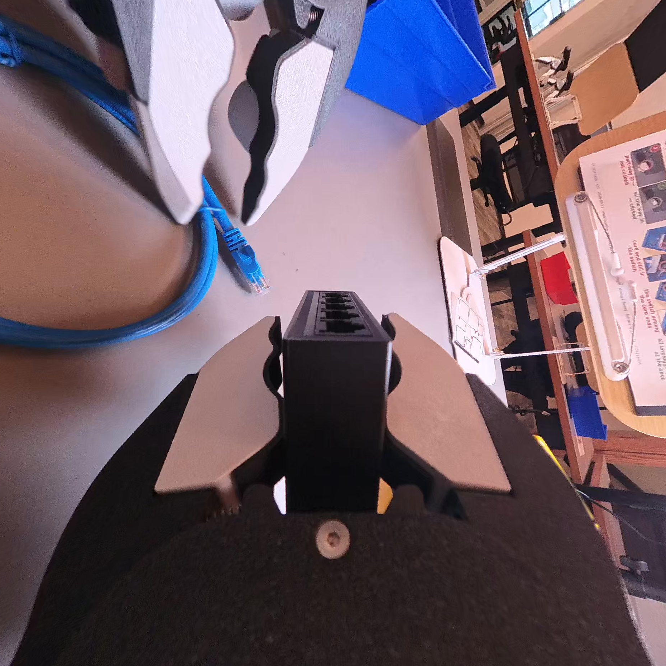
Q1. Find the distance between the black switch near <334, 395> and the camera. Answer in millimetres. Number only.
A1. 63

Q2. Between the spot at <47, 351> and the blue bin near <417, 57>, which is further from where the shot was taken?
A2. blue bin near <417, 57>

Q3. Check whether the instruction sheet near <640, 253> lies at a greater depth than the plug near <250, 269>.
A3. yes

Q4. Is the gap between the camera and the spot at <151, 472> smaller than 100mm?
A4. yes

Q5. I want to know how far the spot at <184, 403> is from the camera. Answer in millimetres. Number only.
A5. 81

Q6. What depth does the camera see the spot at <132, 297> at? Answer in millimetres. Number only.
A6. 134

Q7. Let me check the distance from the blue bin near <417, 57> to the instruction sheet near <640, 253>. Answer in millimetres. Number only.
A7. 309

